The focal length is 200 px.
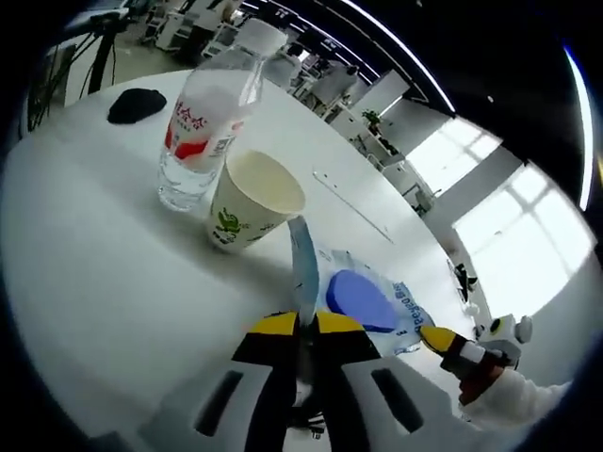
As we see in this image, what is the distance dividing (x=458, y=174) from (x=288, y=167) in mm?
3635

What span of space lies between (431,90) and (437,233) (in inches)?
173.16

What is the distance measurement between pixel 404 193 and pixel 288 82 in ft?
8.117

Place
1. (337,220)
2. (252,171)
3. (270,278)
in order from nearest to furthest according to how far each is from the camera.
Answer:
1. (252,171)
2. (270,278)
3. (337,220)

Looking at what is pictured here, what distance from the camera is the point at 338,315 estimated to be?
0.098 meters

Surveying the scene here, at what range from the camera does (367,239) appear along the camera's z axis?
0.407 meters

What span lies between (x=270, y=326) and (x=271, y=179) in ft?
0.404

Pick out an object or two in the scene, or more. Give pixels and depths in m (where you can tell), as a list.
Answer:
- thin white power strip (352,201): 0.468 m
- pale blue wipes pack (364,299): 0.161 m
- water bottle (207,112)
- white table (86,253)
- paper cup (250,201): 0.130 m

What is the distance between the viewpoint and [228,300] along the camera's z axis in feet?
0.508

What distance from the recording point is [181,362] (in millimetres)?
97

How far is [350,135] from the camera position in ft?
9.834

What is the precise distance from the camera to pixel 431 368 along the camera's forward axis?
0.292 meters

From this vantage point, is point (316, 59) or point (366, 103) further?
point (366, 103)

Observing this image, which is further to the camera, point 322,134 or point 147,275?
point 322,134

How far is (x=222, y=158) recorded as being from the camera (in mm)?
143

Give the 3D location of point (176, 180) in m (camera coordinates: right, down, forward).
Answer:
(-0.108, -0.037, 0.135)

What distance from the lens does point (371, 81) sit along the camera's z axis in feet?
14.965

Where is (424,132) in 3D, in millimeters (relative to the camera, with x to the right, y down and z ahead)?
(2882, -2283, 3900)
